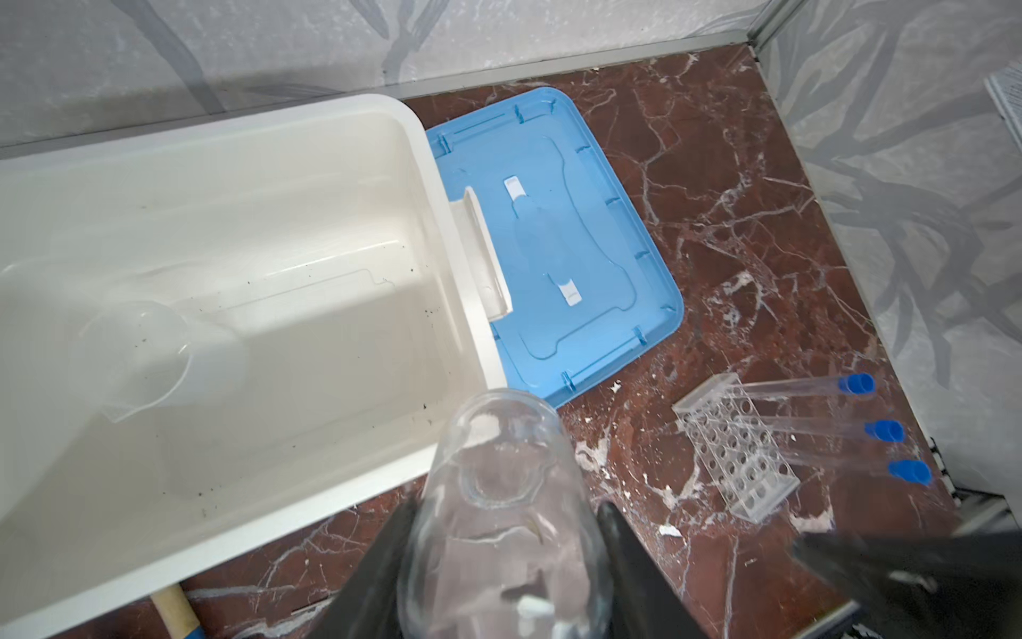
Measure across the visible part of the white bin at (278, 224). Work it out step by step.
Real size ≈ 23.7 cm
Edges: (192, 127), (268, 540)
Size in pixels = √((268 - 192)² + (540 - 127)²) = 420 px
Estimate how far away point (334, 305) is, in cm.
37.8
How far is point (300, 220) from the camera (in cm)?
31.8
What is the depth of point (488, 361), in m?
0.233
